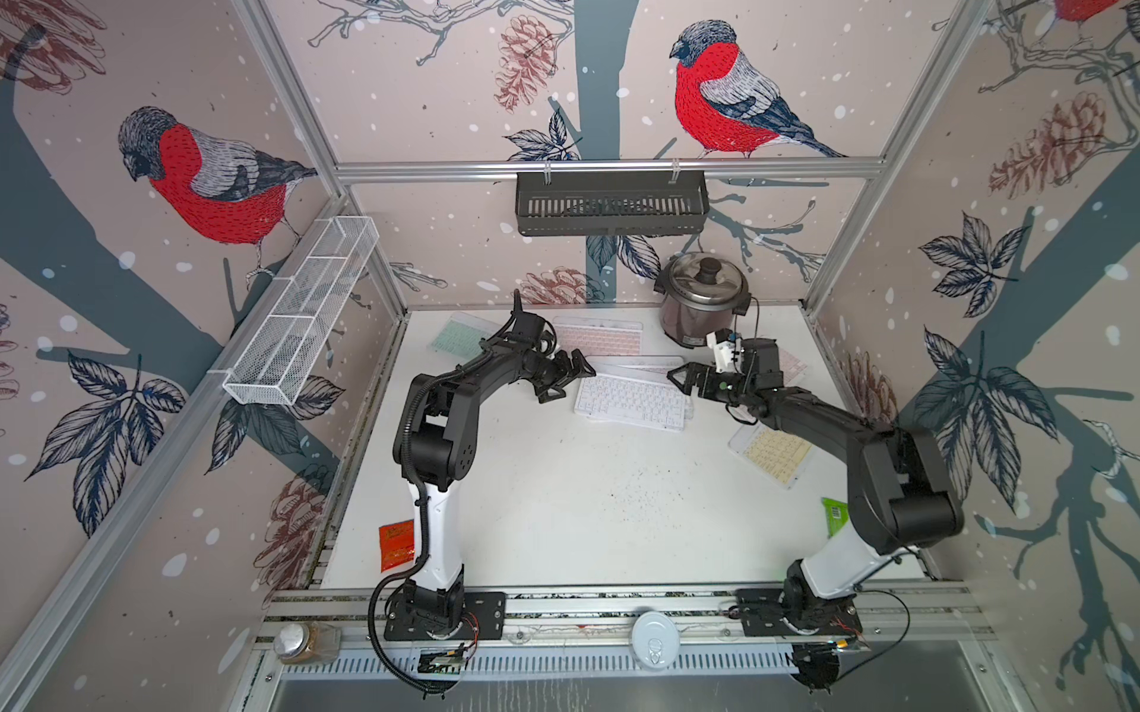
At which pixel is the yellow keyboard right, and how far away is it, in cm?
(659, 406), 100.1 cm
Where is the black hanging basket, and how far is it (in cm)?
(549, 203), 95.6 cm
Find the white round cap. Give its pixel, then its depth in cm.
(656, 636), 68.0 cm
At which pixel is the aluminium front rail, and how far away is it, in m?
(960, 617), 0.748 m
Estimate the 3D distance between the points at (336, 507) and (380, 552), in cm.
17.9
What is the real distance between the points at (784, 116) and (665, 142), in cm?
24.1
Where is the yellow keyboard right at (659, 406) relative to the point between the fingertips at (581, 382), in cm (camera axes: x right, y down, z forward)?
18.2, 5.5, 1.0
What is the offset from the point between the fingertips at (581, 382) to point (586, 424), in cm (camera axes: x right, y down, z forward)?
1.2, 9.8, 1.2
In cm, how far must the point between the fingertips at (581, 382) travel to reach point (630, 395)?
12.0
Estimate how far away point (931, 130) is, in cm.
85.6
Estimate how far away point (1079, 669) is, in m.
0.600
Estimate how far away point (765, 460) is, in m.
0.929
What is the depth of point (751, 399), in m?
0.733
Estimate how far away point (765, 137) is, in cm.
92.3
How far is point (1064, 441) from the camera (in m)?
0.591
